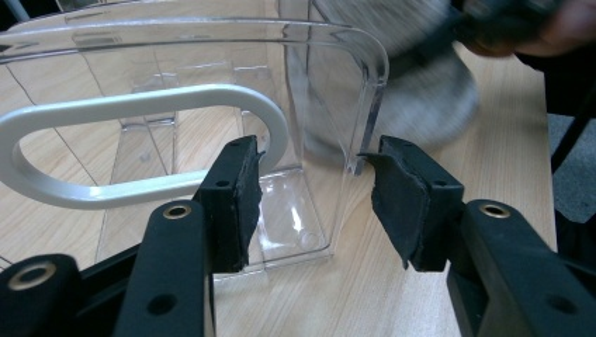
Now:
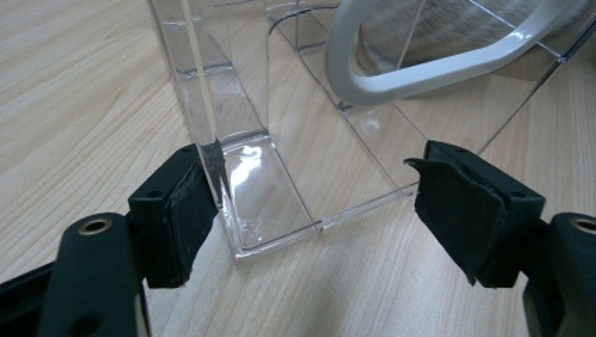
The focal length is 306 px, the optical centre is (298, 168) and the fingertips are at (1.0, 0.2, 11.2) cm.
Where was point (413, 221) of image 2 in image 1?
[304, 276]
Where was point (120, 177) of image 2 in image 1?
[44, 242]
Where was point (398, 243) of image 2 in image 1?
[286, 297]
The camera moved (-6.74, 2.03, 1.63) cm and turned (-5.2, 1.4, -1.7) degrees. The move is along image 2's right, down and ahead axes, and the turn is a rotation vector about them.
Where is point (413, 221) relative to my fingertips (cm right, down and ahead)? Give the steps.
In image 1: (304, 276)
Lens distortion: small
Corrected for the turn = (304, 276) rotated by (5.2, -1.4, 1.7) degrees = (294, 246)
Parallax in x = 294 - 413 = -119 px
Pixels from centre = 294 - 298 = -4 px
Depth = (focal length * move right - pixels from centre * move ahead) / parallax = (306 * (-6.74) - (-4) * 1.63) / (-119) = (-2062.44 - (-6.52)) / (-119) = -2055.92 / (-119) = 17.3 cm
Right of the camera = (x - centre x) * depth / focal length = (413 - 298) * 17.3 / 306 = 6.5 cm
Down from the camera = (y - centre y) * depth / focal length = (221 - 168) * 17.3 / 306 = 3.0 cm
From the fingertips = (right, down, depth) - fingertips = (6.5, 3.0, 17.3) - (1.0, 0.2, 11.2) = (5.5, 2.8, 6.1) cm
Between the fingers? no
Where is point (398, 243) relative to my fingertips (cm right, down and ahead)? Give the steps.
In image 1: (286, 297)
Lens distortion: small
Corrected for the turn = (286, 297) rotated by (5.2, -1.4, 1.7) degrees = (276, 265)
Parallax in x = 276 - 398 = -122 px
Pixels from centre = 276 - 298 = -22 px
Depth = (focal length * move right - pixels from centre * move ahead) / parallax = (306 * (-6.74) - (-22) * 1.63) / (-122) = (-2062.44 - (-35.86)) / (-122) = -2026.58 / (-122) = 16.6 cm
Right of the camera = (x - centre x) * depth / focal length = (398 - 298) * 16.6 / 306 = 5.4 cm
Down from the camera = (y - centre y) * depth / focal length = (243 - 168) * 16.6 / 306 = 4.1 cm
From the fingertips = (right, down, depth) - fingertips = (5.4, 4.1, 16.6) - (1.0, 0.2, 11.2) = (4.4, 3.9, 5.4) cm
Between the fingers? no
